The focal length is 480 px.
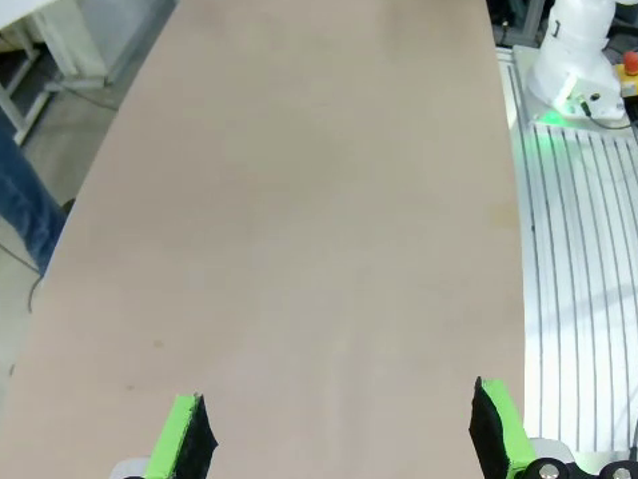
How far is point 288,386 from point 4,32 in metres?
2.78

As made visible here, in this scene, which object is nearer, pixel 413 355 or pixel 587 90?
pixel 413 355

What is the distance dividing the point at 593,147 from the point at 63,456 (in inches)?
39.33

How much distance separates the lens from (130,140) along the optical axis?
0.68m

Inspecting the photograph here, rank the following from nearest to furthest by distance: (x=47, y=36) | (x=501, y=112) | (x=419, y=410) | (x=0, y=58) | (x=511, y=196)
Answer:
(x=419, y=410) < (x=511, y=196) < (x=501, y=112) < (x=47, y=36) < (x=0, y=58)

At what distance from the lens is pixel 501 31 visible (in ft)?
6.68

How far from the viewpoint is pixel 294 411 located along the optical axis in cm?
47.9

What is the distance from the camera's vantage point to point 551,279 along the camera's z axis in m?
0.69

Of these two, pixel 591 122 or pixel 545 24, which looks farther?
pixel 545 24

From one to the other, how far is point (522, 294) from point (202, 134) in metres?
0.48

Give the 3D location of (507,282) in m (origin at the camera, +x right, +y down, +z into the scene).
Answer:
(0.224, 0.049, 0.543)

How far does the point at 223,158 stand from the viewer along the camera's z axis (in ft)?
2.15

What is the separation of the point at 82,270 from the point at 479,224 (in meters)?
0.51

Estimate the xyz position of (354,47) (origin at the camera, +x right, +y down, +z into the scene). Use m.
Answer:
(0.062, -0.321, 0.765)

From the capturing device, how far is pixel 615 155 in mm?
820

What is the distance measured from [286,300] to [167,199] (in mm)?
221

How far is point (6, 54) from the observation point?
7.683ft

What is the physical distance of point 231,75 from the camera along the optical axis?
743mm

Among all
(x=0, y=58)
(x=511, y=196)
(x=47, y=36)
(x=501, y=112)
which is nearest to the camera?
(x=511, y=196)

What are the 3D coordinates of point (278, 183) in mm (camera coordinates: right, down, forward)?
(-53, -73, 627)

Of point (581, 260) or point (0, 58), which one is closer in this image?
point (581, 260)

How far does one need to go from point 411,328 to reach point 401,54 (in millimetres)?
466

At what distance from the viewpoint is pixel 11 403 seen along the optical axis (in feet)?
1.58
